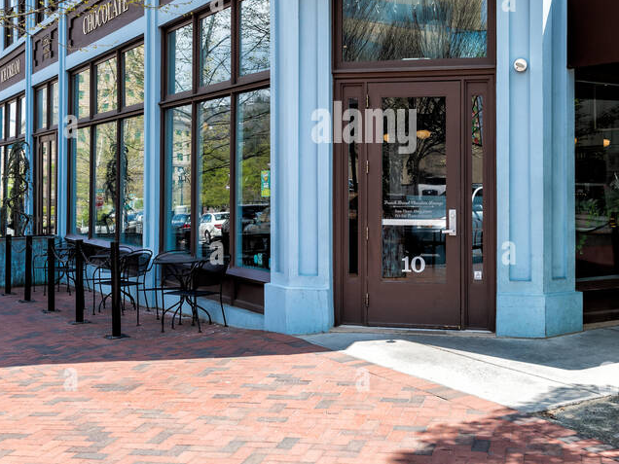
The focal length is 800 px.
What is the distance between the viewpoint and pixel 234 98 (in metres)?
10.4

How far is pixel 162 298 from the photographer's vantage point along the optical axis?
11.7m

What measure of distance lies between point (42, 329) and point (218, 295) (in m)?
2.21

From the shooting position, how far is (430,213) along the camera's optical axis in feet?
28.2

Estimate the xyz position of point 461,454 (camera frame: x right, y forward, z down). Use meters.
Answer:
(0.94, 4.99, 1.37)

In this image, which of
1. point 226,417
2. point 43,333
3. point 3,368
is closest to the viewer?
point 226,417

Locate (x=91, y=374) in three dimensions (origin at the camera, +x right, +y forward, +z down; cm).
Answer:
(-197, 755, 128)

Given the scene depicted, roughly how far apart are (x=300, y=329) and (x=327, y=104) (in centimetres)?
247

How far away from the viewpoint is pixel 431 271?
8641mm

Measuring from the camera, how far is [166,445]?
532 cm

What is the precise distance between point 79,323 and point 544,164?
6.29m

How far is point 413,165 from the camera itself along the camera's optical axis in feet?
28.3

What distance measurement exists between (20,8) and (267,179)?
1391 centimetres

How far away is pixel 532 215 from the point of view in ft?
26.8

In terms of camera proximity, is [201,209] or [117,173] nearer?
[201,209]

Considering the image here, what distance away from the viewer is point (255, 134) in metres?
9.91

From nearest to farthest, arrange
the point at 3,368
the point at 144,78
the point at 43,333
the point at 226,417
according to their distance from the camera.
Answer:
the point at 226,417 < the point at 3,368 < the point at 43,333 < the point at 144,78

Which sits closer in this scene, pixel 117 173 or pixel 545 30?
pixel 545 30

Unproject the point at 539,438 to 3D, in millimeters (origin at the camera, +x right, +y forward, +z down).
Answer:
(1518, 5293, 1353)

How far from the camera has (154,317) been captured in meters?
11.2

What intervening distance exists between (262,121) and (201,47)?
2.33 metres

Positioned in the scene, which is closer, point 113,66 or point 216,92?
point 216,92

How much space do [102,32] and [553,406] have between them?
12244 mm
